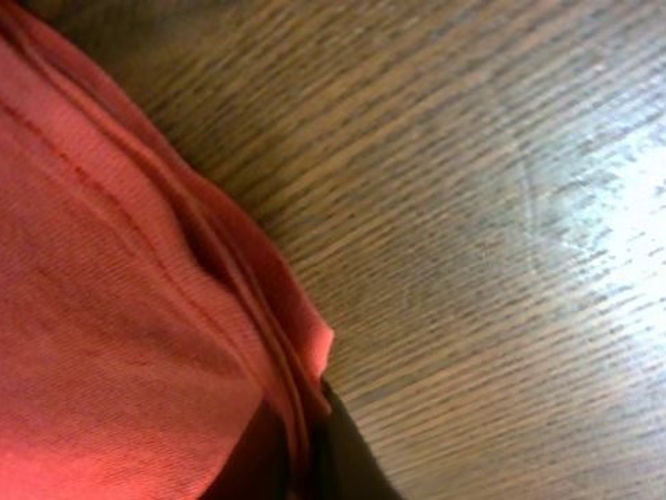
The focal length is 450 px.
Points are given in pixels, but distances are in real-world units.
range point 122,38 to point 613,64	7.2 cm.
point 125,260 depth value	7.9 cm.
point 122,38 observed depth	6.6 cm.
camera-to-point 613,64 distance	6.7 cm.
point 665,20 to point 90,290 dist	10.1 cm.
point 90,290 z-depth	8.2 cm.
